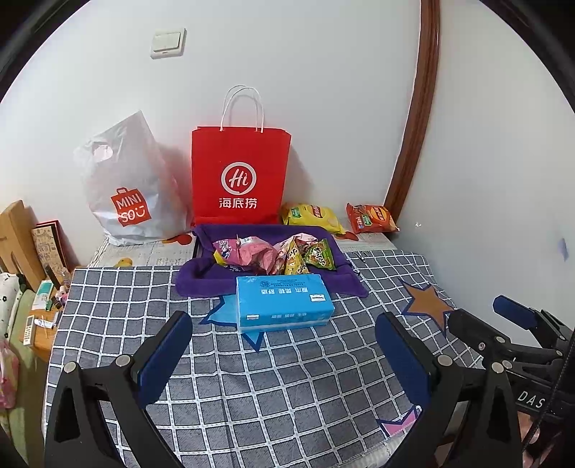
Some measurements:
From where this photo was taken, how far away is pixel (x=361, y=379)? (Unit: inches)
It's roughly 11.5 inches from the lens.
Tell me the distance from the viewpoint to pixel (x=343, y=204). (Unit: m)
About 0.756 metres.
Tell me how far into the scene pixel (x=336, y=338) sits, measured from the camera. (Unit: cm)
Looks like 36.0 centimetres.
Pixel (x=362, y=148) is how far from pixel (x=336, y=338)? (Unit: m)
It's about 0.590 metres.
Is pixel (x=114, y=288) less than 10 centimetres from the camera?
Nope
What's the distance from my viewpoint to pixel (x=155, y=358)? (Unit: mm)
Close to 68 millimetres.
